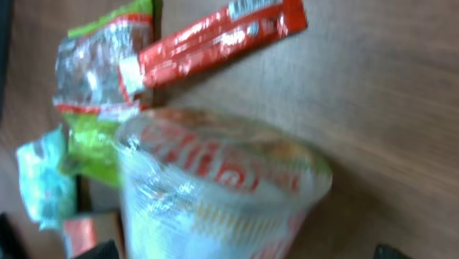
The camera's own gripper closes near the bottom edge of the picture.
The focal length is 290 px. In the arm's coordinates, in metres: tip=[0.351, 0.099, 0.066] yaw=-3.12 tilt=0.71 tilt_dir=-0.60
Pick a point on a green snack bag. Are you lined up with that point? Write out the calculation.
Green snack bag: at (94, 107)
Going straight down, the gripper lands at: (262, 245)
Error right in the image ≈ -0.205 m
Error up in the image ≈ 0.064 m
Image right, in the arm's axes = (cos(yaw), sin(yaw)) = (cos(-3.12), sin(-3.12)) = (-1.000, -0.022)
Image up, in the arm's axes = (-sin(yaw), cos(yaw)) = (0.022, -1.000)
Move = error right × image right + error up × image up = -0.205 × (-1.000, -0.022) + 0.064 × (0.022, -1.000) = (0.206, -0.059) m
Goal = tip + move = (0.351, 0.099) + (0.206, -0.059) = (0.557, 0.040) m
Distance to move = √(0.206² + (-0.059)²) = 0.214 m
Lined up (within 0.02 m)? 0.214 ≥ 0.02, so no
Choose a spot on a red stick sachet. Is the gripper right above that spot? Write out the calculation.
Red stick sachet: at (262, 17)
Going straight down, the gripper lands at: (262, 245)
Error right in the image ≈ -0.037 m
Error up in the image ≈ 0.108 m
Image right, in the arm's axes = (cos(yaw), sin(yaw)) = (cos(-3.12), sin(-3.12)) = (-1.000, -0.022)
Image up, in the arm's axes = (-sin(yaw), cos(yaw)) = (0.022, -1.000)
Move = error right × image right + error up × image up = -0.037 × (-1.000, -0.022) + 0.108 × (0.022, -1.000) = (0.039, -0.107) m
Goal = tip + move = (0.351, 0.099) + (0.039, -0.107) = (0.390, -0.008) m
Distance to move = √(0.039² + (-0.107)²) = 0.114 m
Lined up (within 0.02 m)? 0.114 ≥ 0.02, so no
